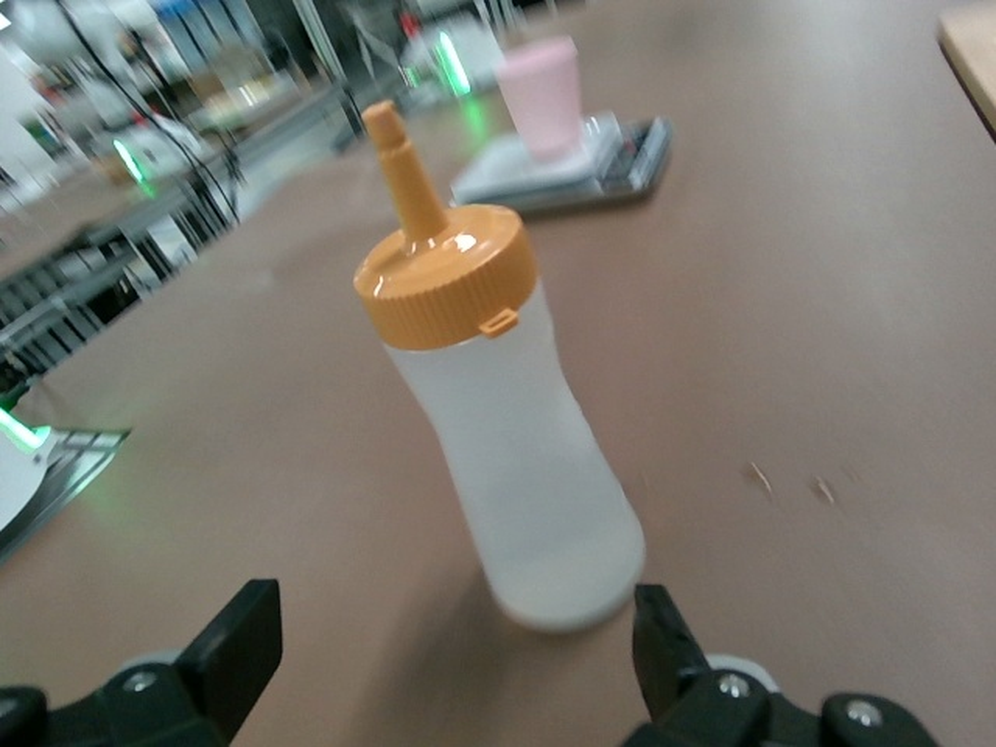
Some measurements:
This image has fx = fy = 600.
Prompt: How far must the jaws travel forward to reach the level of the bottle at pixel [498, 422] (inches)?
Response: 1.0

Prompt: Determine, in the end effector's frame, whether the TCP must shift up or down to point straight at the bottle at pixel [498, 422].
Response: up

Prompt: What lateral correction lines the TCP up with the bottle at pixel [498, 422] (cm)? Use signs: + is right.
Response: 1.0

